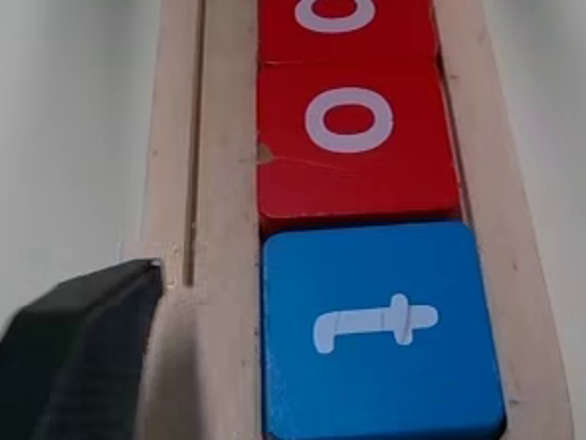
From the camera, pixel (226,151) is more distant than pixel (559,407) by 2.8 centimetres.
The depth of pixel (216,288) is 11.6 centimetres.
distance from pixel (559,407) to pixel (452,94) is roughly 5.6 centimetres
By my estimate, pixel (311,288) is 10.6 centimetres from the camera.
Weighing pixel (466,389) against pixel (452,94) for camera distance, the nearer is pixel (466,389).
The range from the camera to pixel (385,40) is 13.0 centimetres.
